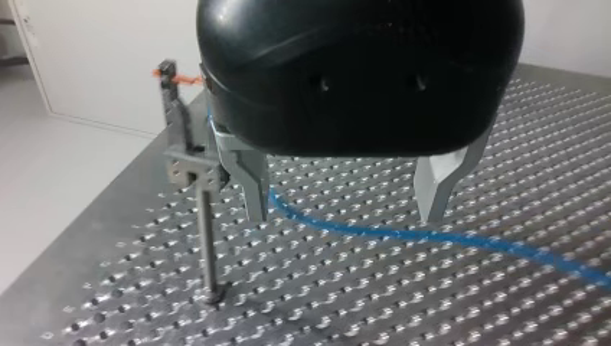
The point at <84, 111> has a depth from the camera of 63.1 inches.
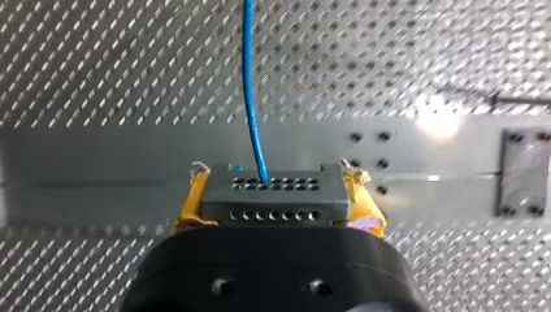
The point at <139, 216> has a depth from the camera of 18.6 inches.
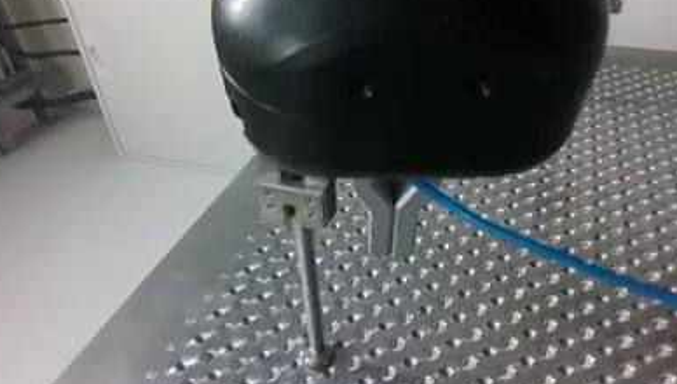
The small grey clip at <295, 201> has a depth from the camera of 8.7 inches.
